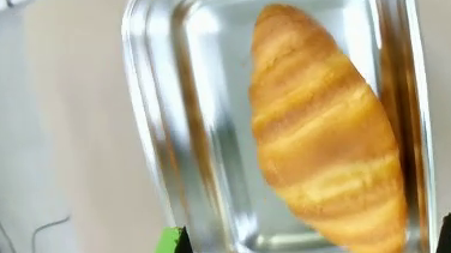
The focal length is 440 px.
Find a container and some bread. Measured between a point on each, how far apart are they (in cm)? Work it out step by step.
Container: pixel (148, 112), depth: about 19.7 cm
Bread: pixel (325, 134), depth: about 19.4 cm
Difference across the image: about 8.3 cm
Depth difference = 19.7 - 19.4 = 0.3 cm
Straight-line distance = sqrt(difference across the image^2 + depth difference^2) = sqrt(8.3^2 + 0.3^2) = 8.3 cm
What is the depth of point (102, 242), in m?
0.279
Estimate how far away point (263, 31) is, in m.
0.205
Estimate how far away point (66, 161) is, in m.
0.267
